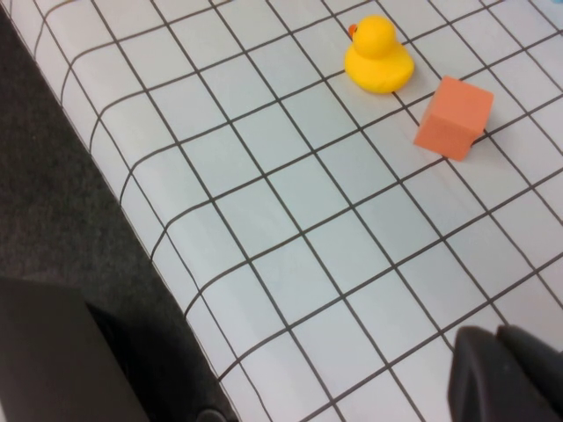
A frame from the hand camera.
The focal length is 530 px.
(1) The spot at pixel <182, 122> or the spot at pixel <473, 20>: which one is nearer the camera?
Solution: spot at pixel <182, 122>
(2) distance camera the duck located at <378, 57>
Report lengths in cm. Number only.
Solution: 38.0
(3) Estimate the distance from the camera to the spot at pixel <424, 384>. Report lengths in cm. Number only.
Solution: 32.2
(4) depth of the spot at pixel <154, 28>
Report lengths in cm. Number only.
Solution: 40.4
(5) Roughly how much farther back than the spot at pixel <363, 342> is the spot at pixel <210, 93>? Report lengths in cm. Number only.
Solution: 6.0
(6) How far does the spot at pixel <473, 20> sit from the duck located at <378, 57>? Report lengths in cm. Number only.
Solution: 11.4
